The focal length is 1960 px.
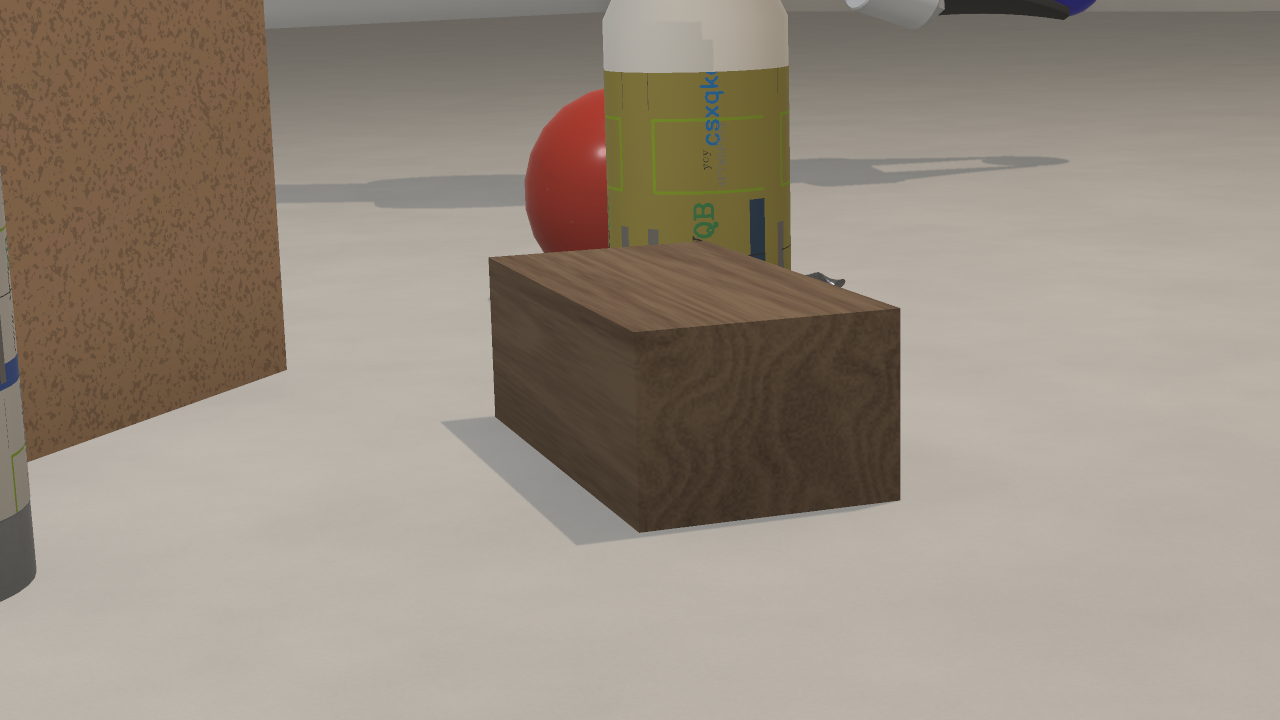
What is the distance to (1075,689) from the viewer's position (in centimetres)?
30.6

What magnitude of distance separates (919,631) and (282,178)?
81.4 centimetres

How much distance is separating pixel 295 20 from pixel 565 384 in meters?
3.737

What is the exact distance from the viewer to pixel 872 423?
1.343ft

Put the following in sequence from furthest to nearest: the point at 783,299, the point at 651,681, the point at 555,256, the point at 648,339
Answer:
the point at 555,256
the point at 783,299
the point at 648,339
the point at 651,681

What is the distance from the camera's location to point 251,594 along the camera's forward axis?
36.4 cm

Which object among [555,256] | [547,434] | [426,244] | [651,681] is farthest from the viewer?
[426,244]

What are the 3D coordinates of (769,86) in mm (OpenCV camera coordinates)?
(36, -76, 542)

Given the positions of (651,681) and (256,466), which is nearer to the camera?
(651,681)

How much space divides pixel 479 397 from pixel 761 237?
0.301ft

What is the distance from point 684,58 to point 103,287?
6.50 inches

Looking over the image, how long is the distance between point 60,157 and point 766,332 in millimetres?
187

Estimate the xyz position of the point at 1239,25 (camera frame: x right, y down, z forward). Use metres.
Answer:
(0.871, -0.486, 2.844)

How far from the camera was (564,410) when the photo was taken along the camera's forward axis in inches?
17.33

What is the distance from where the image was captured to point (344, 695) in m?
0.312

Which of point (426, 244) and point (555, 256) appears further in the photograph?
point (426, 244)

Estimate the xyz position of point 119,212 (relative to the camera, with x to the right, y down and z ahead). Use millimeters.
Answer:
(-131, -37, 495)

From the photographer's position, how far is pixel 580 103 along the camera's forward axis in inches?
25.73

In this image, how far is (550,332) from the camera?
44.5cm

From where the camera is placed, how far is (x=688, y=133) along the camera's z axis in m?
0.536

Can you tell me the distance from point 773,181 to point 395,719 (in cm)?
27.9

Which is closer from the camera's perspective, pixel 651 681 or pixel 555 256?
pixel 651 681

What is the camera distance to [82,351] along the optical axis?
1.589 ft
